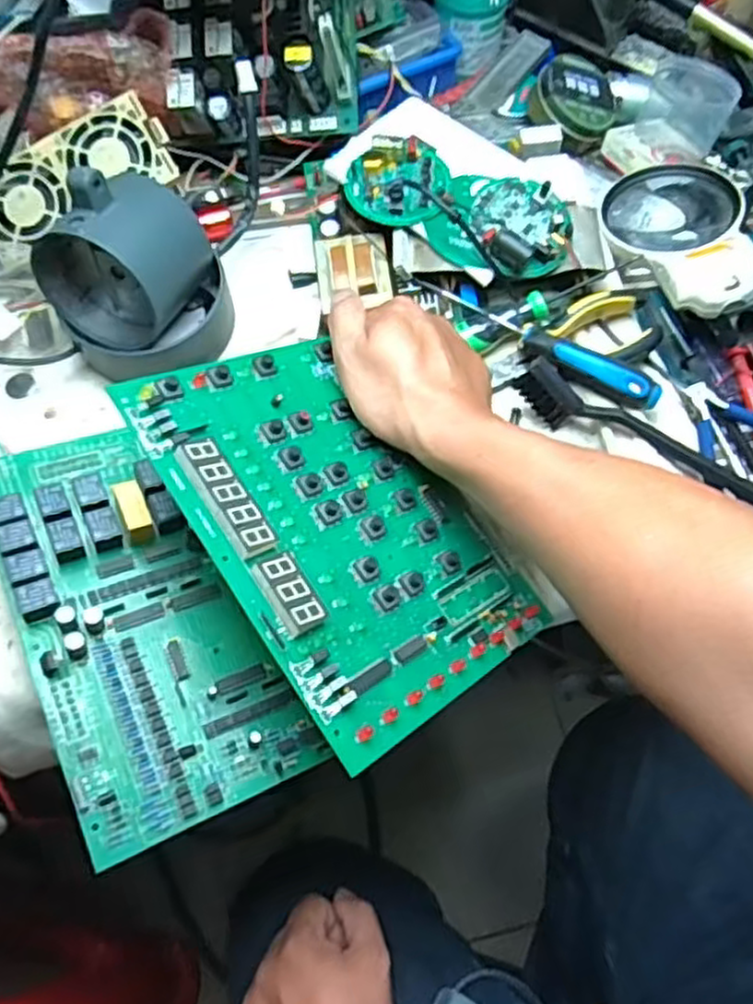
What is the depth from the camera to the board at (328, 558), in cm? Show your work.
Edge pixels: (130, 380), (377, 762)
Real span across the view ≈ 23.8 cm
Span in the image = √((377 - 130)² + (762 - 380)²) = 455 px
Focal length ≈ 730 px
Depth = focal length · real span / span in the image = 730 · 23.8 / 455 = 38.2 cm
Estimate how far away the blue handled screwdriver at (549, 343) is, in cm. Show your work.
Edge pixels: (416, 281), (657, 401)
Real span across the view ≈ 17.1 cm
Span in the image = √((657 - 416)² + (401 - 281)²) = 269 px
Depth = focal length · real span / span in the image = 730 · 17.1 / 269 = 46.4 cm
